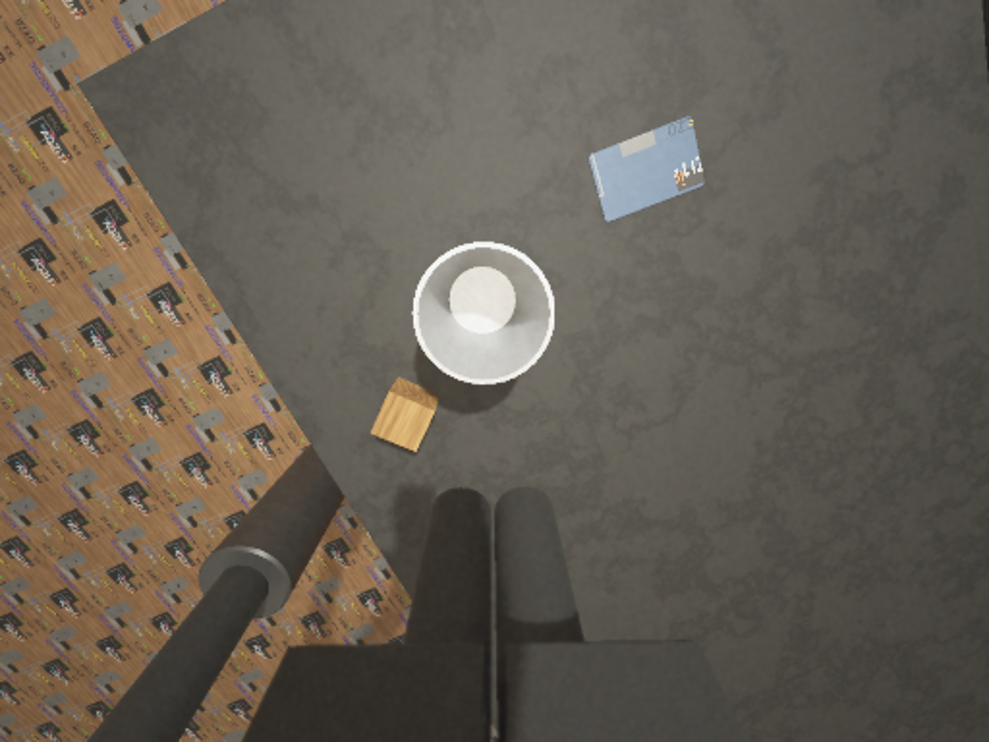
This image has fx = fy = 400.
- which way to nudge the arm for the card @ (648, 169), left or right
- Right.
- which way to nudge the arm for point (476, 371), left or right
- Left.
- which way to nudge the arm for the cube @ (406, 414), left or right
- Left.
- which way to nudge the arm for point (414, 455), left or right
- Left.
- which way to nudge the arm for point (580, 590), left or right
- Right.
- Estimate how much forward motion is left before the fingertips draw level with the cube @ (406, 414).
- 22.8 cm.
